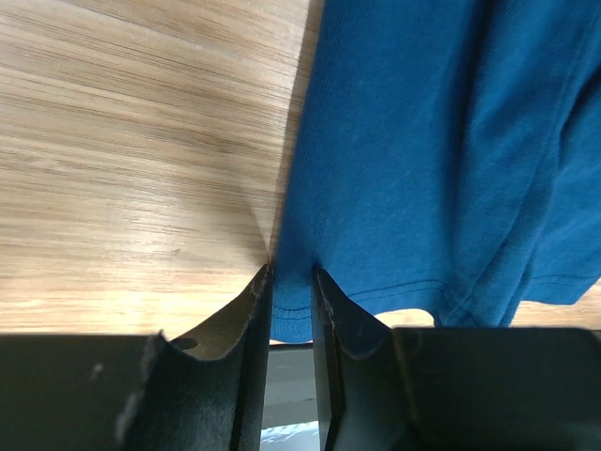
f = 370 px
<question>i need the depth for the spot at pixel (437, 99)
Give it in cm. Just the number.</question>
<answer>11.4</answer>
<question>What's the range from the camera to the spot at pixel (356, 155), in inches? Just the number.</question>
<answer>4.8</answer>
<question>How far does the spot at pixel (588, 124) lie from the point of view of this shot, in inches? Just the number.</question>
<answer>5.2</answer>
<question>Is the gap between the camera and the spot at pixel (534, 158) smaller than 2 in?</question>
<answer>No.</answer>
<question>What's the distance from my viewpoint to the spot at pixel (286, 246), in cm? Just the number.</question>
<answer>14.3</answer>
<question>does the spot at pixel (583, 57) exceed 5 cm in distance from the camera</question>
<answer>Yes.</answer>
